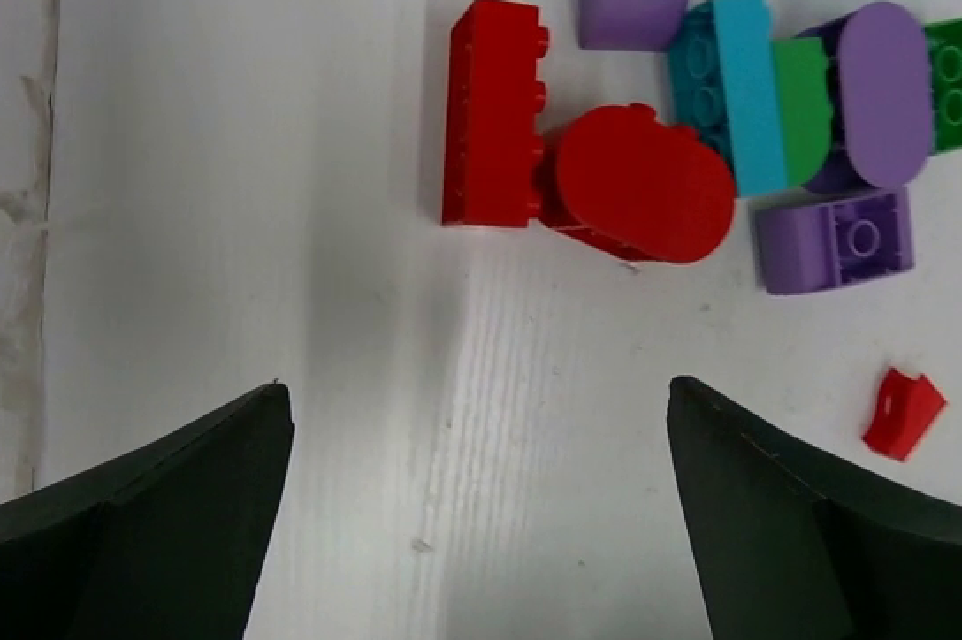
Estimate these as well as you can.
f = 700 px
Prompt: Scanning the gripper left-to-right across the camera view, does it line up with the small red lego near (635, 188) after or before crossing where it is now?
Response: after

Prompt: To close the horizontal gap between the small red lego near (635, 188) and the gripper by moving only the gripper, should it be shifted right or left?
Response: right

